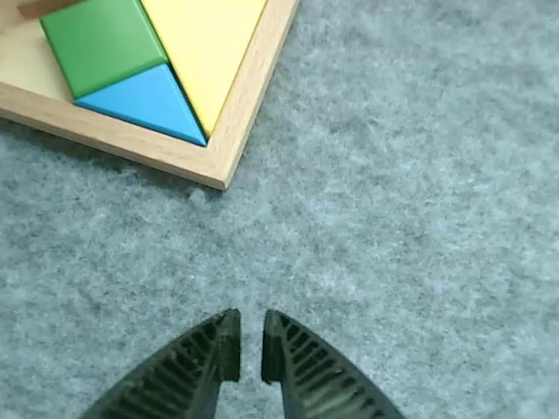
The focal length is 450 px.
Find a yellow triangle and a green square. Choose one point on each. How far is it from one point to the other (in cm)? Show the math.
Yellow triangle: pixel (205, 35), depth ≈ 15.8 cm
Green square: pixel (104, 40), depth ≈ 15.4 cm
Gap in the image plane ≈ 3.4 cm
Depth gap = 15.8 − 15.4 = 0.4 cm
Straight-line distance = √(gap in the image plane² + depth gap²) = √(3.4² + 0.4²) = 3.4 cm
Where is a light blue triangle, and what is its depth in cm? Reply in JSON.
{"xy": [149, 99], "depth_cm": 15.0}
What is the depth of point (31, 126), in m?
0.153
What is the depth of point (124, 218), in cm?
15.0
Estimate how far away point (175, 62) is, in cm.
15.5
